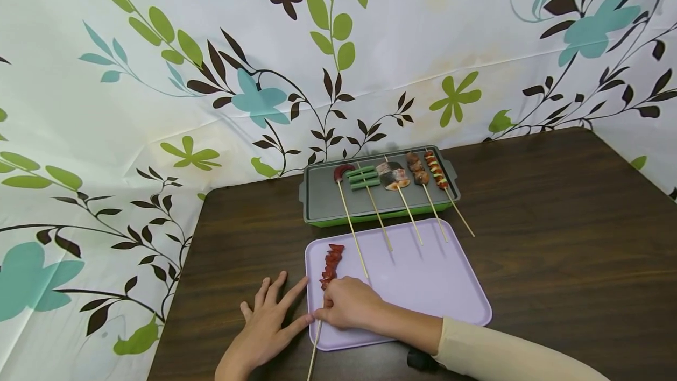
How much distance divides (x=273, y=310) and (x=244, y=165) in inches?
14.96

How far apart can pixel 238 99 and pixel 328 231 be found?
34.1 cm

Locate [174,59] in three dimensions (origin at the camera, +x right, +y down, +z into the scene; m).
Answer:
(-0.251, -0.223, 0.382)

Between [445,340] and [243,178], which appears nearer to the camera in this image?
[445,340]

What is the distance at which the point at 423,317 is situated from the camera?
1.104ft

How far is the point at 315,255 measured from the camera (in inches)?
19.89

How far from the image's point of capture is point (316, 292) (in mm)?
464

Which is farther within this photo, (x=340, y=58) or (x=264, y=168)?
(x=264, y=168)

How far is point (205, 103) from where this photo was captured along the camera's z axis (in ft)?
1.507

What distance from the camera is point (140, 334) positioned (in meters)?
0.442

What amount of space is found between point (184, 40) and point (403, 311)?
1.735 ft

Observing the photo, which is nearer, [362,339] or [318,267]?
[362,339]

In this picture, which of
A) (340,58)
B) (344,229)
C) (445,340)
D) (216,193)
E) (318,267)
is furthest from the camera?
(216,193)

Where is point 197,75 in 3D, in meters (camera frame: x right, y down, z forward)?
(-0.231, -0.208, 0.406)

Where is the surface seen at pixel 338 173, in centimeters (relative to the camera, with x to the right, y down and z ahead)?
(-0.1, -4.3, 55.1)

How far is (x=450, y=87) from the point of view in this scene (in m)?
0.474

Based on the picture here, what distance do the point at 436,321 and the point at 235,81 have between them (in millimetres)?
512

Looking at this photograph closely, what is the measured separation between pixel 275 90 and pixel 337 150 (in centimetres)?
21.5

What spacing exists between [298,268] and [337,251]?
0.089m

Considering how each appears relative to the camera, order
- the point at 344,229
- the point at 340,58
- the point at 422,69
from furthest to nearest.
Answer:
the point at 344,229 → the point at 422,69 → the point at 340,58

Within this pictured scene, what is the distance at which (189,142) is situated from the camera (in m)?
0.515

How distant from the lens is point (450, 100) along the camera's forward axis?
0.502m

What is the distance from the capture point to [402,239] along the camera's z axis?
0.504m
